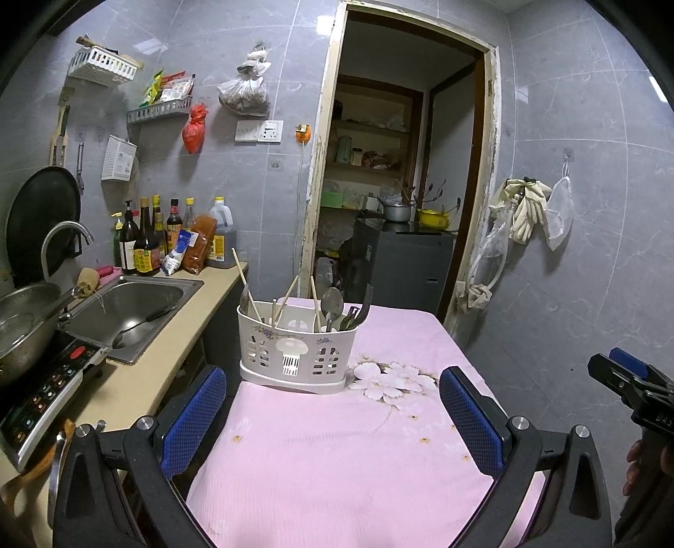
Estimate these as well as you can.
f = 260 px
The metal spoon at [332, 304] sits 40.3 centimeters from the camera.
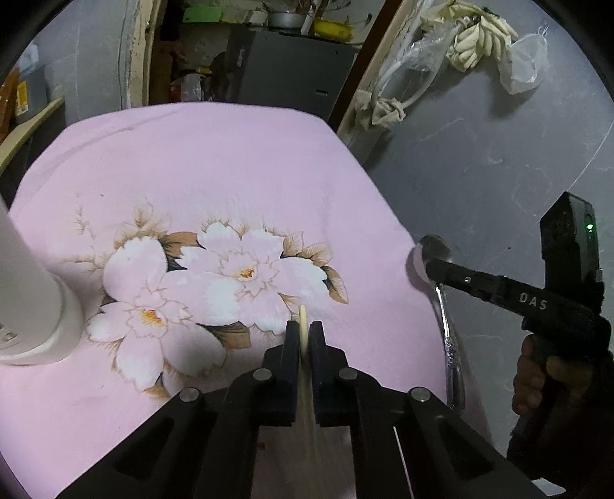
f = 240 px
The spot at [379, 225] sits 24.0 centimeters from the camera.
